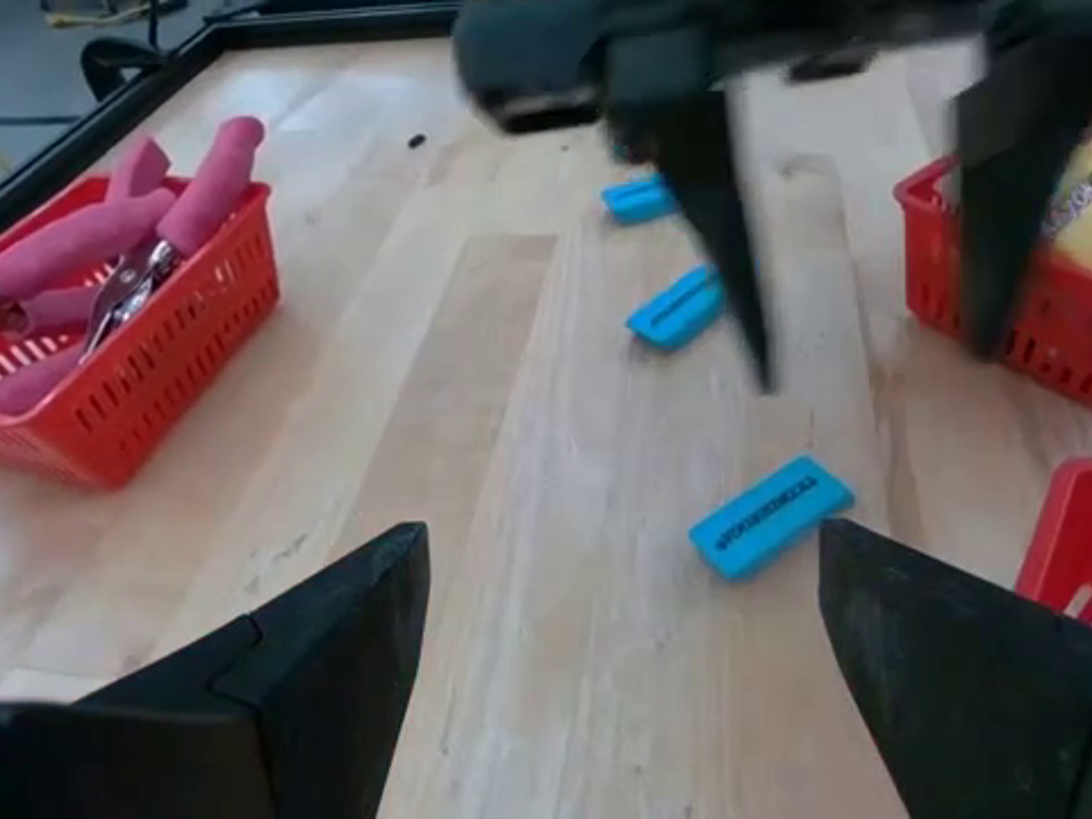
Query: need width of the blue eraser at 760,522
Use inches.
Result: 0.8 inches, roughly.
Query: What distance separates the tool basket at 83,440 from the light-blue block at 640,201, in inches?
Result: Looks like 10.4 inches.
